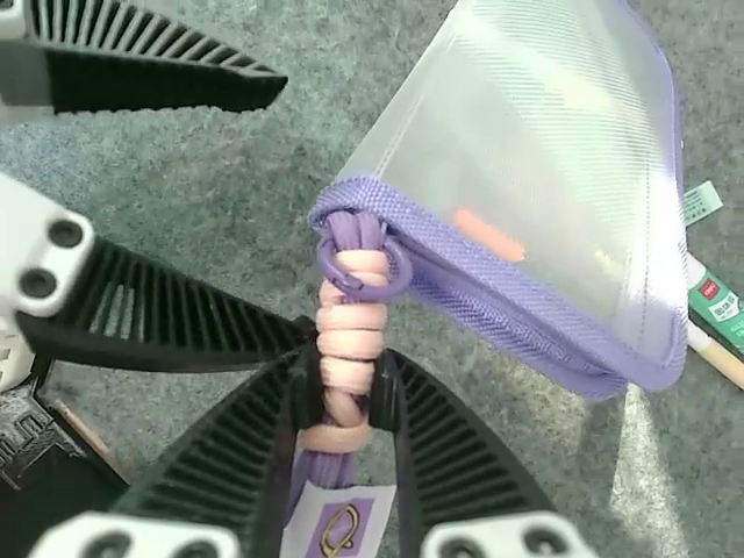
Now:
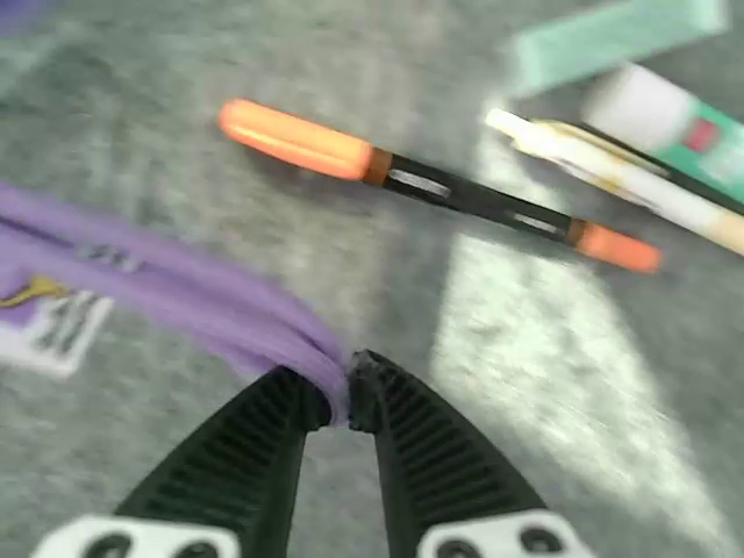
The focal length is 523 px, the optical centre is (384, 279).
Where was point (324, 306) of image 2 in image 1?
[469, 333]
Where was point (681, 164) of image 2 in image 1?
[694, 304]
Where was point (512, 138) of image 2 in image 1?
[599, 266]
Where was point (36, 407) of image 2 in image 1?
hidden
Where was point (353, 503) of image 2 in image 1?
hidden
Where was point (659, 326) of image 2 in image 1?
[665, 402]
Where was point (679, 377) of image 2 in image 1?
[672, 440]
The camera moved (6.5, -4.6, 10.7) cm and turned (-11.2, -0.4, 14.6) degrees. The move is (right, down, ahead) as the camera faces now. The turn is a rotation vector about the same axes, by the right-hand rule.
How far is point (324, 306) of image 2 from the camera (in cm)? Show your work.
In image 1: (469, 333)
Lens distortion: small
With the camera's turn undone = (469, 333) rotated by (11.2, 0.4, -14.6) degrees = (471, 208)
Shift in x = 471 - 324 = 147 px
Pixels from centre = 471 - 384 = 87 px
Depth = (focal length · move right - pixels from centre · move ahead) / shift = (523 · 6.5 - 87 · 10.7) / 147 = (3399.5 - 930.9) / 147 = 2468.6 / 147 = 16.8 cm
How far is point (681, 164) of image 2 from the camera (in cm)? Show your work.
In image 1: (694, 304)
Lens distortion: small
With the camera's turn undone = (694, 304) rotated by (11.2, 0.4, -14.6) degrees = (690, 120)
Shift in y = 120 - 164 = -44 px
Pixels from centre = 120 - 279 = -159 px
Depth = (focal length · move down - pixels from centre · move ahead) / shift = (523 · (-4.6) - (-159) · 10.7) / (-44) = (-2405.8 - (-1701.3)) / (-44) = -704.5 / (-44) = 16.0 cm
